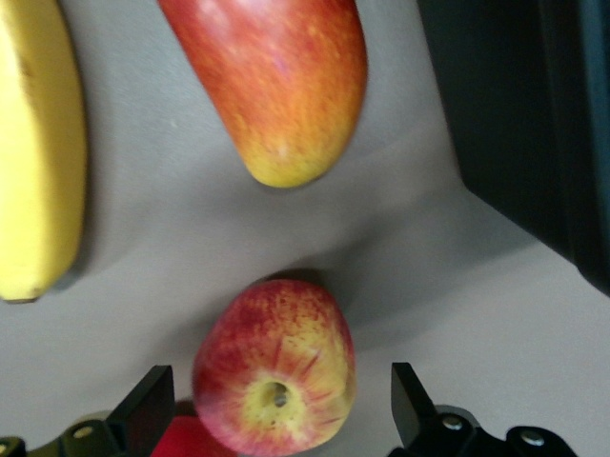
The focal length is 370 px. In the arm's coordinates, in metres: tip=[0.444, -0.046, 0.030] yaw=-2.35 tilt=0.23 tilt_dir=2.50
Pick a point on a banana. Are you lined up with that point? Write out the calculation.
Banana: pixel (38, 153)
Where the gripper would land: (284, 372)
Error right in the image ≈ -0.088 m
Error up in the image ≈ 0.097 m
Image right, in the arm's axes = (cos(yaw), sin(yaw)) = (cos(-2.35), sin(-2.35)) = (-0.703, -0.711)
Image up, in the arm's axes = (-sin(yaw), cos(yaw)) = (0.711, -0.703)
Move = error right × image right + error up × image up = -0.088 × (-0.703, -0.711) + 0.097 × (0.711, -0.703) = (0.131, -0.006) m
Goal = tip + move = (0.444, -0.046) + (0.131, -0.006) = (0.575, -0.052) m
Distance to move = √(0.131² + (-0.006)²) = 0.131 m
Lined up (within 0.02 m)? 0.131 ≥ 0.02, so no
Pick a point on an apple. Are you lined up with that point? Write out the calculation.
Apple: pixel (274, 376)
Where the gripper would land: (284, 372)
Error right in the image ≈ -0.003 m
Error up in the image ≈ 0.013 m
Image right, in the arm's axes = (cos(yaw), sin(yaw)) = (cos(-2.35), sin(-2.35)) = (-0.703, -0.711)
Image up, in the arm's axes = (-sin(yaw), cos(yaw)) = (0.711, -0.703)
Move = error right × image right + error up × image up = -0.003 × (-0.703, -0.711) + 0.013 × (0.711, -0.703) = (0.011, -0.007) m
Goal = tip + move = (0.444, -0.046) + (0.011, -0.007) = (0.455, -0.053) m
Distance to move = √(0.011² + (-0.007)²) = 0.013 m
Lined up (within 0.02 m)? 0.013 < 0.02, so yes
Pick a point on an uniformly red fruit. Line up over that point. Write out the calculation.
Uniformly red fruit: pixel (186, 443)
Where the gripper would land: (284, 372)
Error right in the image ≈ -0.052 m
Error up in the image ≈ -0.048 m
Image right, in the arm's axes = (cos(yaw), sin(yaw)) = (cos(-2.35), sin(-2.35)) = (-0.703, -0.711)
Image up, in the arm's axes = (-sin(yaw), cos(yaw)) = (0.711, -0.703)
Move = error right × image right + error up × image up = -0.052 × (-0.703, -0.711) + (-0.048) × (0.711, -0.703) = (0.002, 0.071) m
Goal = tip + move = (0.444, -0.046) + (0.002, 0.071) = (0.446, 0.025) m
Distance to move = √(0.002² + 0.071²) = 0.071 m
Already lined up (within 0.02 m)? 0.071 ≥ 0.02, so no
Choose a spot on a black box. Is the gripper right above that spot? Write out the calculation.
Black box: pixel (534, 125)
Where the gripper would land: (284, 372)
Error right in the image ≈ 0.073 m
Error up in the image ≈ 0.106 m
Image right, in the arm's axes = (cos(yaw), sin(yaw)) = (cos(-2.35), sin(-2.35)) = (-0.703, -0.711)
Image up, in the arm's axes = (-sin(yaw), cos(yaw)) = (0.711, -0.703)
Move = error right × image right + error up × image up = 0.073 × (-0.703, -0.711) + 0.106 × (0.711, -0.703) = (0.024, -0.126) m
Goal = tip + move = (0.444, -0.046) + (0.024, -0.126) = (0.468, -0.172) m
Distance to move = √(0.024² + (-0.126)²) = 0.128 m
Lined up (within 0.02 m)? 0.128 ≥ 0.02, so no
